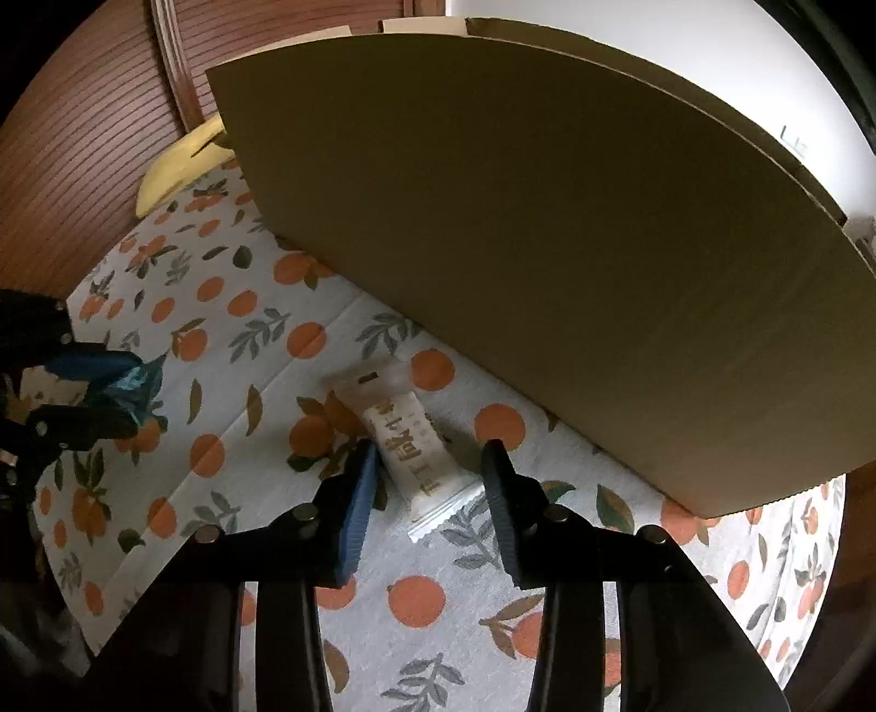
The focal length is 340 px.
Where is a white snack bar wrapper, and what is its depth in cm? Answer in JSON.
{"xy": [436, 488], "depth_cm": 10.8}
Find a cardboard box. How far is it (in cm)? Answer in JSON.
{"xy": [579, 218], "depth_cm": 6.1}
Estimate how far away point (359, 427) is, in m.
0.134
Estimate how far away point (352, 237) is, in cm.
13.3
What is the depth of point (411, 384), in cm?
14.2
